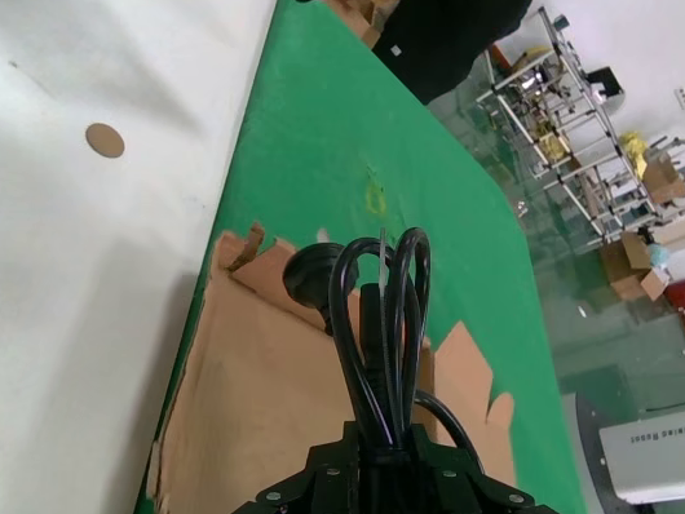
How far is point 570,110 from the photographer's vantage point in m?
4.488

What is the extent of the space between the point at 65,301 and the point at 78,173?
0.085 m

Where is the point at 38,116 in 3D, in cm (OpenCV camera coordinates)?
(-18.5, -8.5, 30.8)

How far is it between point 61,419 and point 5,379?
32 mm

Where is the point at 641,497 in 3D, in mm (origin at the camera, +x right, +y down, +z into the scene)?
(1249, 1007, 2069)

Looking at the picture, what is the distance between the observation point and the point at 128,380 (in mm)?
283

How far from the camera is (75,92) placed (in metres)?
0.336

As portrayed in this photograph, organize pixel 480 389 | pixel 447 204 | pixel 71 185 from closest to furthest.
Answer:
1. pixel 71 185
2. pixel 480 389
3. pixel 447 204

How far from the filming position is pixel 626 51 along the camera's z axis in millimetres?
4582

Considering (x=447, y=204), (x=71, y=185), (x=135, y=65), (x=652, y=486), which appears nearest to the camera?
(x=71, y=185)

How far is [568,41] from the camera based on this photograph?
4.343 metres

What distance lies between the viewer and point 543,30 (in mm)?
4619

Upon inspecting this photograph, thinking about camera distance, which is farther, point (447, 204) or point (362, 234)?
point (447, 204)

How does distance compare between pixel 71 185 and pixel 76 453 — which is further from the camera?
pixel 71 185

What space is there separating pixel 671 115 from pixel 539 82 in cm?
152.1

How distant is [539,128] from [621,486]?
334.0 cm

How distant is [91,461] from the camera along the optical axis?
0.252 meters

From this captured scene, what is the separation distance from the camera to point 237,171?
0.416m

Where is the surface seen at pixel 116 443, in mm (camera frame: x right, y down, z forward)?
(-118, 98, 265)

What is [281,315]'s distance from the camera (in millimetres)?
379

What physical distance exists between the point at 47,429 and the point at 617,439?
2417 mm

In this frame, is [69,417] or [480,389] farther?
[480,389]

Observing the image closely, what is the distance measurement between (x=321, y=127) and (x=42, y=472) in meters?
0.405
